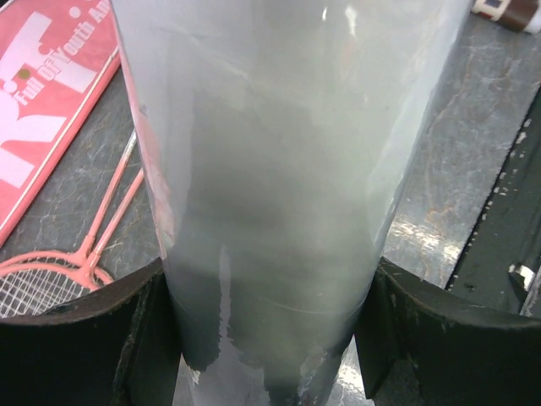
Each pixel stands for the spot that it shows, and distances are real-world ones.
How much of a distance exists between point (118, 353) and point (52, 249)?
0.32 meters

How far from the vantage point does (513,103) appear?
12.68 inches

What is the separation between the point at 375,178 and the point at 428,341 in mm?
36

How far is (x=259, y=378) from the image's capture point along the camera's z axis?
0.317ft

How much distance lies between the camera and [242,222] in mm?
69

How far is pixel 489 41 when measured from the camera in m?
0.33

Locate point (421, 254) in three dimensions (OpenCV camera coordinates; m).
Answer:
(0.135, 0.046, 0.306)

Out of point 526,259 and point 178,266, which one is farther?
point 526,259

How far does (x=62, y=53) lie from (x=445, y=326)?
0.43 meters

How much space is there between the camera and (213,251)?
0.247 ft

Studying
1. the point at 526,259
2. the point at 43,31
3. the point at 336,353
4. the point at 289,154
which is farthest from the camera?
the point at 43,31

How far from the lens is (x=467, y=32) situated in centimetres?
33.9

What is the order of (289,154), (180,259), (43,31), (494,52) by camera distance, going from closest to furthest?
(289,154) → (180,259) → (494,52) → (43,31)

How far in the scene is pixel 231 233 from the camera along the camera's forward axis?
0.07 meters

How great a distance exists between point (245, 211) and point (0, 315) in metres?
0.37

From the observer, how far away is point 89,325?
66 mm

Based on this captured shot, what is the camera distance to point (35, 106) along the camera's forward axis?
345 millimetres

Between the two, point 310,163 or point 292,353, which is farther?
point 292,353

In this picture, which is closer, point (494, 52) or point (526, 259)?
point (526, 259)

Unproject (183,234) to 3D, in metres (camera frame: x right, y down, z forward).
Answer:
(-0.021, 0.007, 0.077)

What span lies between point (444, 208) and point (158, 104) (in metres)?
0.31

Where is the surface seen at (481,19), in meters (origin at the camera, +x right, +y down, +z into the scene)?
(0.213, -0.192, 0.339)

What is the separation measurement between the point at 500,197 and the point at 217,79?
13.23 inches
